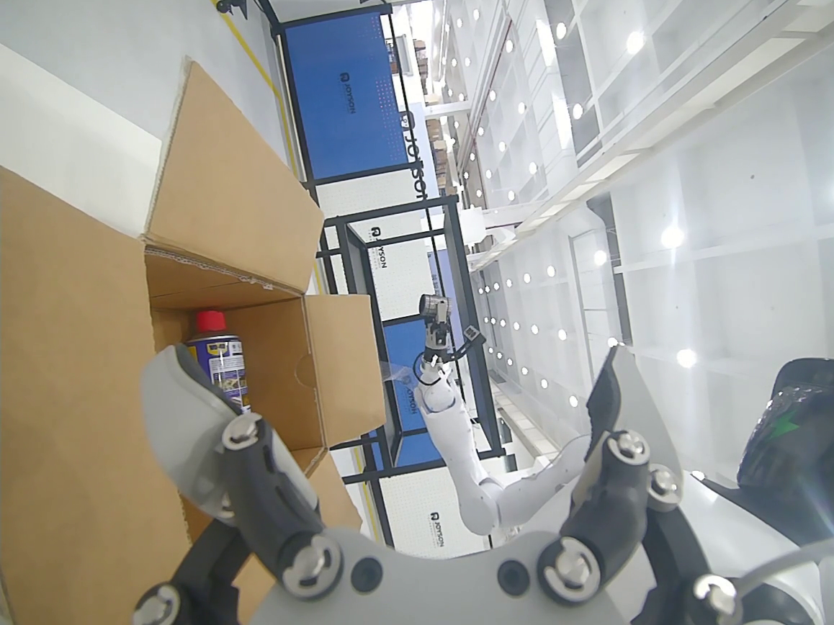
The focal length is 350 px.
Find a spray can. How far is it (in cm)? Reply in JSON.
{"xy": [216, 349], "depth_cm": 42.7}
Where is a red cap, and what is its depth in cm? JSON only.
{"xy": [206, 320], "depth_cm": 43.5}
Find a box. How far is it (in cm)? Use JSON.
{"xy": [94, 525], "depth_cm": 12.8}
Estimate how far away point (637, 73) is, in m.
3.74
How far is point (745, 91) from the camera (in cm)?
314.5
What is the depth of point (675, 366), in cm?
409.9
